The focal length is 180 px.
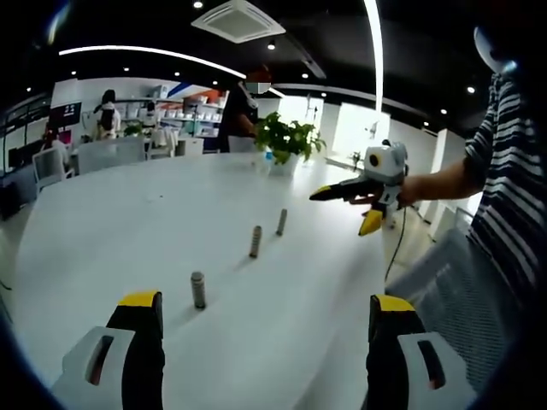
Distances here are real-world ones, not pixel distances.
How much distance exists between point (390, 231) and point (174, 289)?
328.0 cm

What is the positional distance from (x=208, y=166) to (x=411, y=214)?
5.163 m

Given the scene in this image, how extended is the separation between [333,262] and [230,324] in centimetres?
22.2

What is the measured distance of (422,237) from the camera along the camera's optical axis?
264.0 centimetres

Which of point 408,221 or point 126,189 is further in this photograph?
point 408,221

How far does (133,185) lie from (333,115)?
537.5cm

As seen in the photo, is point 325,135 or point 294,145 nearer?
point 294,145

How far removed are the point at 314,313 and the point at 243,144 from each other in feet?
4.861

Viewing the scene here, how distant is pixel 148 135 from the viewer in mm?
2118

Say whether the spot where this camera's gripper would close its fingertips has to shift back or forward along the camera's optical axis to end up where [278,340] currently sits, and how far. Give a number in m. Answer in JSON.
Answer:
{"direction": "forward", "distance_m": 0.053}

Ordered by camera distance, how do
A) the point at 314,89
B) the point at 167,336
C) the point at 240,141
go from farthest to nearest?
the point at 314,89
the point at 240,141
the point at 167,336

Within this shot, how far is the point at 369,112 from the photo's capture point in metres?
3.966

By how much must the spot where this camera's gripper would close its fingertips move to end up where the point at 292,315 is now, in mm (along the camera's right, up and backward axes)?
(24, -74, -89)

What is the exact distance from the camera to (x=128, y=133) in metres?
2.190

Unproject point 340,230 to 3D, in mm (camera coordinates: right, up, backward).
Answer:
(182, -47, -453)

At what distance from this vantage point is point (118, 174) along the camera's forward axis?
591 millimetres

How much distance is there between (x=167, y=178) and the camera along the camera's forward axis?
611mm

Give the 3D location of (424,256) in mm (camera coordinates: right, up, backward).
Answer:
(259, -75, -219)

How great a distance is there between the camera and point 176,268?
24.0 cm

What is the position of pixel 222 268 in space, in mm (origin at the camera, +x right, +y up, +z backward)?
(-75, -87, -263)

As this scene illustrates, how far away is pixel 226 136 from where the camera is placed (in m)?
1.456

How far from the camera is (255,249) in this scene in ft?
0.971

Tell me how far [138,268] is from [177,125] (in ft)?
16.235

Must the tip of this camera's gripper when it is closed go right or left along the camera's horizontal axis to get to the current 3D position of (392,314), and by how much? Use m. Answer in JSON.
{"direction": "right", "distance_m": 0.061}

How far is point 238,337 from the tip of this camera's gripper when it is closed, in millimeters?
102

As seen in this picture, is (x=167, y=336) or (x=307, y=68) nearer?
(x=167, y=336)

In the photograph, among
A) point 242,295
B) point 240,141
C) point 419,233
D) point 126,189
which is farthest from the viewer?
point 419,233
